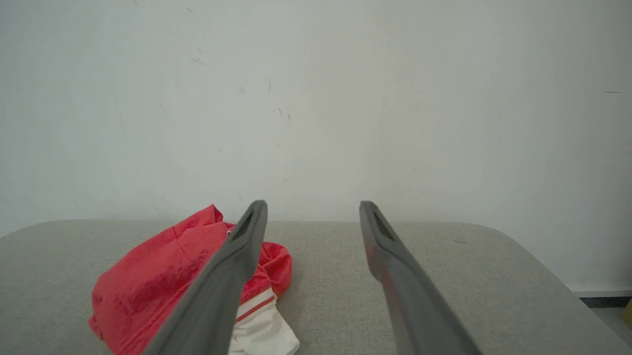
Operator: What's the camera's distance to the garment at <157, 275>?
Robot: 23.5 cm or so.
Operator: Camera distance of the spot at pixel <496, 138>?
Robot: 49.9 cm or so.
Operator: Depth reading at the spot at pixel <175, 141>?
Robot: Close to 59.1 cm.
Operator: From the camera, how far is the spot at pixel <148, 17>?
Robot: Close to 48.7 cm.
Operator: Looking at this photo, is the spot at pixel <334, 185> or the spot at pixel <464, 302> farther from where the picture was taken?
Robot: My answer is the spot at pixel <334, 185>.
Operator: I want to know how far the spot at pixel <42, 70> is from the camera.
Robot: It's roughly 55.8 cm from the lens.
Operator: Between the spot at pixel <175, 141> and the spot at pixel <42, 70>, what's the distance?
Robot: About 36.8 cm, straight-line.
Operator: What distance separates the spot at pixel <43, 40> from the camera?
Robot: I'd estimate 52.8 cm.
